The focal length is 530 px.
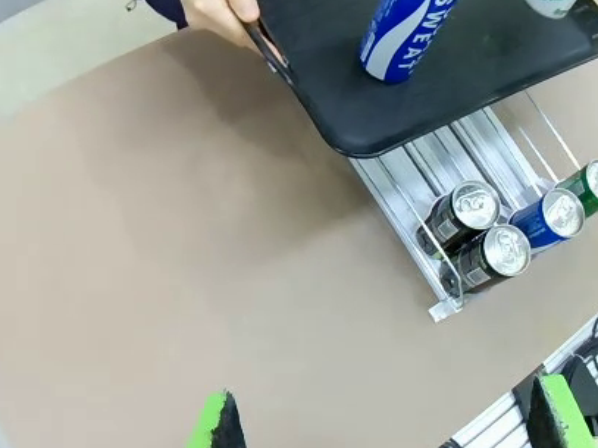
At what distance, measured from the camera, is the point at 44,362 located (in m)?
0.513

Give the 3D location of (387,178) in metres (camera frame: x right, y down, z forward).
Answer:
(0.103, -0.054, 0.618)

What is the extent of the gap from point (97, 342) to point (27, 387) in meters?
0.096

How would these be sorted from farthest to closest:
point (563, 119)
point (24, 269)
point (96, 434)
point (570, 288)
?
point (563, 119) > point (570, 288) > point (24, 269) > point (96, 434)

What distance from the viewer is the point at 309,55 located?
0.453 metres

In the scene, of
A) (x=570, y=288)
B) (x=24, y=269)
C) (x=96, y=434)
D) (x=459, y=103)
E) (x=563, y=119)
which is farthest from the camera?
(x=563, y=119)

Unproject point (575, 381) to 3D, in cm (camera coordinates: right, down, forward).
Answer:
(42.0, 23.9, 71.2)

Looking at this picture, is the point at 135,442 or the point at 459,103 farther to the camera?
the point at 135,442

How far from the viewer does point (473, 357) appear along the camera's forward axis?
57.5 centimetres

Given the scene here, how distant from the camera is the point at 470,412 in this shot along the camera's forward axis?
554 millimetres

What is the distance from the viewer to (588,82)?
2.392 feet

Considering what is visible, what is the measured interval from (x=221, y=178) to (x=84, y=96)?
20.6 centimetres

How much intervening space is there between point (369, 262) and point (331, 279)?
49 millimetres

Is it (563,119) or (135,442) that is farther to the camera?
(563,119)

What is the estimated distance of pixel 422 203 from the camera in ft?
2.013

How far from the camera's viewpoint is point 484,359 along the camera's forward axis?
57.6cm

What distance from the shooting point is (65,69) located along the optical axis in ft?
5.154

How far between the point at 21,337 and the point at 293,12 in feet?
1.425

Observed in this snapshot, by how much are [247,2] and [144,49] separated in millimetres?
268

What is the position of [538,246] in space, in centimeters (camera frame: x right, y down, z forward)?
(25.2, 2.2, 52.3)

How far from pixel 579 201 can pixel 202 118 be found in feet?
1.419

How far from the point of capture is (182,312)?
1.803 ft

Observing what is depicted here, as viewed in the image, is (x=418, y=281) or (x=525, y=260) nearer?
(x=525, y=260)
